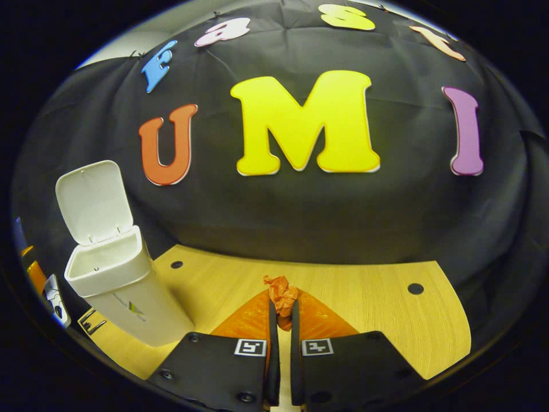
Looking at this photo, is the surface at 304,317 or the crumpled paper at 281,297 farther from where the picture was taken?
crumpled paper at 281,297

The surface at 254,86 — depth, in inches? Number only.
15.9

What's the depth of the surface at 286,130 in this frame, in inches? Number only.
16.7

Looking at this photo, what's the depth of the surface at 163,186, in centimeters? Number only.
61.1

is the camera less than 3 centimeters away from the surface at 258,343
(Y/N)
N

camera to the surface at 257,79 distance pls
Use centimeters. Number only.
39.4

